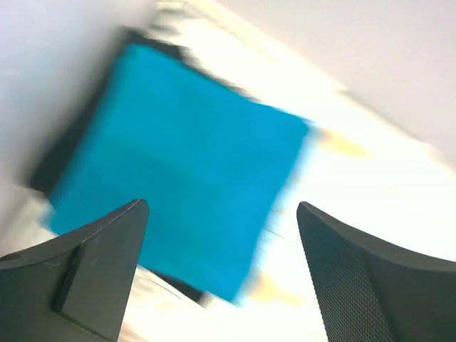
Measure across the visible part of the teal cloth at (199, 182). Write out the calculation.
Physical span ≈ 21.4 cm
Edge pixels: (88, 134), (268, 212)
Span in the image = √((268 - 88)² + (212 - 134)²) = 196 px
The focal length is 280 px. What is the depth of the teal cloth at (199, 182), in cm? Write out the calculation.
Distance = focal length × physical span / span in the image = 280 × 21.4 / 196 = 30.6 cm
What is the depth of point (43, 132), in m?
0.297
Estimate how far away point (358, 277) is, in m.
0.082
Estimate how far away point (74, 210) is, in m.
0.279
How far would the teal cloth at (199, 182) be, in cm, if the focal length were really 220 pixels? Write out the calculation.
Distance = focal length × physical span / span in the image = 220 × 21.4 / 196 = 24.0 cm
